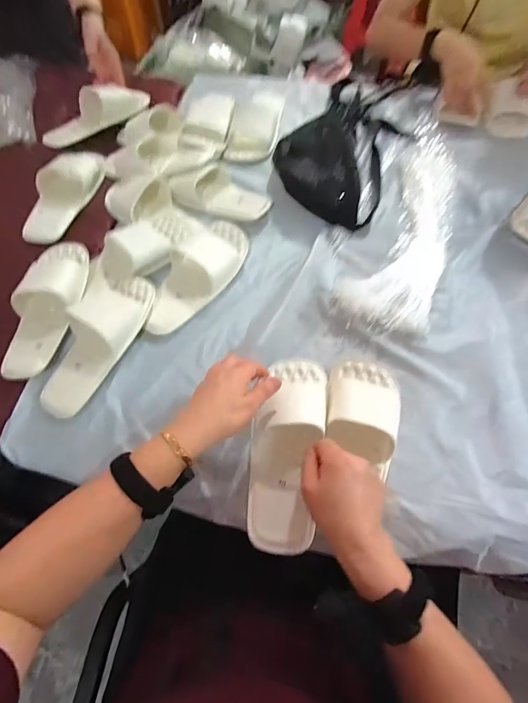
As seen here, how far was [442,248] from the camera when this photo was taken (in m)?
0.59

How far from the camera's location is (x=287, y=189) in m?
0.69

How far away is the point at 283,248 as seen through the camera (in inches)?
24.59

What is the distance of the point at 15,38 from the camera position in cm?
92.5

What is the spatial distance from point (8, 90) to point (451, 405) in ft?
3.80

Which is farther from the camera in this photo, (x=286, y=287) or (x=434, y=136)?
(x=434, y=136)

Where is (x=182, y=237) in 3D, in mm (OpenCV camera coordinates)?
(-141, -197, 620)

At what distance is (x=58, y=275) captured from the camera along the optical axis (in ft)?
1.83

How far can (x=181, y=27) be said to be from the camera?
45.77 inches

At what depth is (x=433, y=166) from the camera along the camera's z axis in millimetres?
645

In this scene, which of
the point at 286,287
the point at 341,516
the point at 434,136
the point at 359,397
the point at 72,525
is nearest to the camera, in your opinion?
the point at 72,525

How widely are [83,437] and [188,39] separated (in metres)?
1.23

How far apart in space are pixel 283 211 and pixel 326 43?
2.672 ft

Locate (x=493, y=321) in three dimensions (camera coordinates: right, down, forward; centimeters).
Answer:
(35.3, -4.5, 55.2)

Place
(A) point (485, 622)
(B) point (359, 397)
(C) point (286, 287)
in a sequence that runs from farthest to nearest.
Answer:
(A) point (485, 622) → (C) point (286, 287) → (B) point (359, 397)

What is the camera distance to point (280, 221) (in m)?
0.66

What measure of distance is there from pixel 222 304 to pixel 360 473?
33.4 centimetres

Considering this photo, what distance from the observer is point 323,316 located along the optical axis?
557mm

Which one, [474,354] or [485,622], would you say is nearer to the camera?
[474,354]

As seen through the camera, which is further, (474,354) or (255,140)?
(255,140)

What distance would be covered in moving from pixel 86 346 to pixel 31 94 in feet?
2.38

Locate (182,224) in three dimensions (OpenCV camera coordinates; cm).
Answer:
(-14.5, -22.6, 63.8)

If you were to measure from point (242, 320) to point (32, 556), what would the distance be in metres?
0.38
